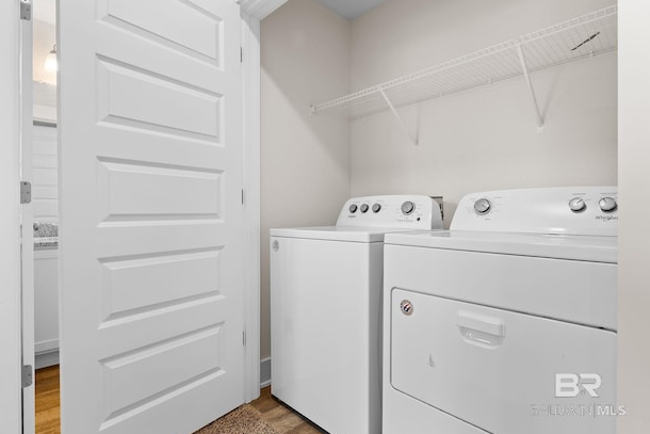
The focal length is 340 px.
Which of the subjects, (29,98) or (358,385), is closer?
(29,98)

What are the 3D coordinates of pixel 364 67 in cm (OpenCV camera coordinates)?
(28, -104, 234)

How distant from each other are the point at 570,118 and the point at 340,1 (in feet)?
5.13

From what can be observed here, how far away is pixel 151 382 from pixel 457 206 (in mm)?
1616

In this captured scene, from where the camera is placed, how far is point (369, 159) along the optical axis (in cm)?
232

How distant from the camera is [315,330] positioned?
5.03 feet

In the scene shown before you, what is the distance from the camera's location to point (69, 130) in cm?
114

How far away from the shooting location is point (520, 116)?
164 centimetres

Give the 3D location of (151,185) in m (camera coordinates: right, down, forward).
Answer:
(-0.70, -0.13, 1.36)

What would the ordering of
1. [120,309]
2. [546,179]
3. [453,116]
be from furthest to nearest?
[453,116]
[546,179]
[120,309]

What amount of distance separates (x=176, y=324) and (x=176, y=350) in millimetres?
114

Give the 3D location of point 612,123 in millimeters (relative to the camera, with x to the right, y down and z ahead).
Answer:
(1177, -385, 1392)

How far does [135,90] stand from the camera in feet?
4.30

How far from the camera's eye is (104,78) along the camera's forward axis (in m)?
1.23

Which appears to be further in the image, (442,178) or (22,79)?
(442,178)

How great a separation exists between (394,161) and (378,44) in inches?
31.8

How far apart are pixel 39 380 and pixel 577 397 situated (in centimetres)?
253

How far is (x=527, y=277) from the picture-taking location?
0.93 metres

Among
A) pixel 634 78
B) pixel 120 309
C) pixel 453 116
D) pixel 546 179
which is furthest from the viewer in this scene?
pixel 453 116

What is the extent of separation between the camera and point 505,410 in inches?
38.4

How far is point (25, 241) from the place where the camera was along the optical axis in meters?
1.06

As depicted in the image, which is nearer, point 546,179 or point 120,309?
point 120,309

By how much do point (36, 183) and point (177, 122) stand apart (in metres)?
1.34
